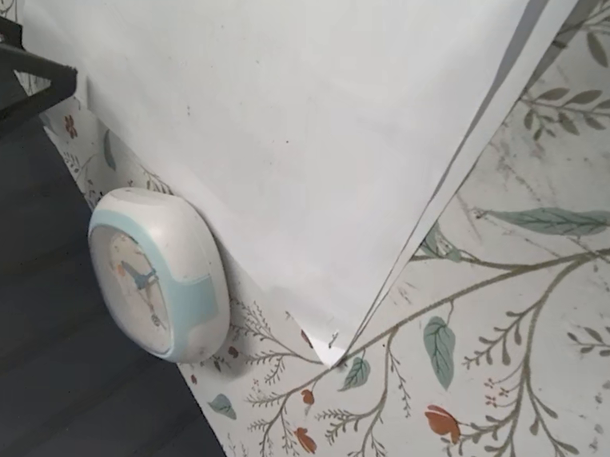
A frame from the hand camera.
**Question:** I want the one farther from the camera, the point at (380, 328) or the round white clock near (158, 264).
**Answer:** the round white clock near (158, 264)

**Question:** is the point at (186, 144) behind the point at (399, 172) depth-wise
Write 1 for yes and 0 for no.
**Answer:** 1

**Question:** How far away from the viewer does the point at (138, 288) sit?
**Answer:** 307 millimetres

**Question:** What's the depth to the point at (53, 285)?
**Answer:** 451 millimetres

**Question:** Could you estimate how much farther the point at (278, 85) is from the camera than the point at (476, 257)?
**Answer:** 34 millimetres

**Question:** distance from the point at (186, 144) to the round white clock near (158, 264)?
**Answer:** 62 millimetres

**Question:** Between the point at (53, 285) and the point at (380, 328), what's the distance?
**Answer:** 319 millimetres

